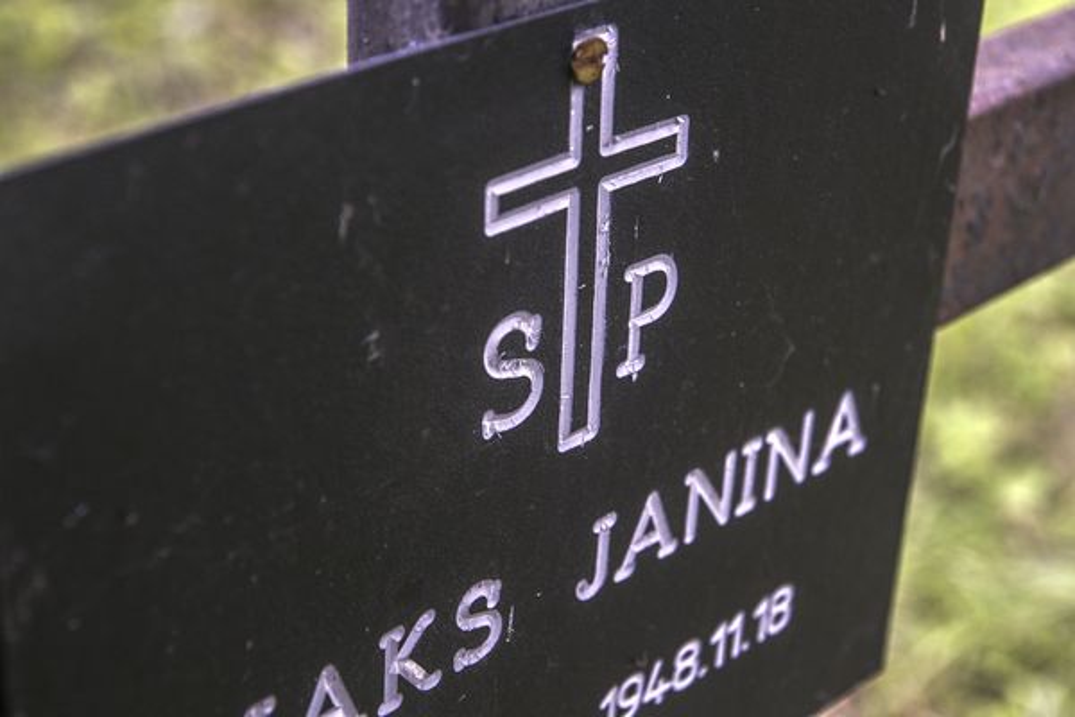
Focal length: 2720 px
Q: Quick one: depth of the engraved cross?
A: About 18.3 inches.
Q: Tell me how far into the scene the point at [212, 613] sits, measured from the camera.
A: Roughly 17.1 inches from the viewpoint.
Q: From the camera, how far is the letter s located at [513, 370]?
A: Estimated at 18.3 inches.
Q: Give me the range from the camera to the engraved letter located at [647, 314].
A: 19.2 inches.
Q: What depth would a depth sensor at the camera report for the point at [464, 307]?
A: Approximately 17.8 inches.
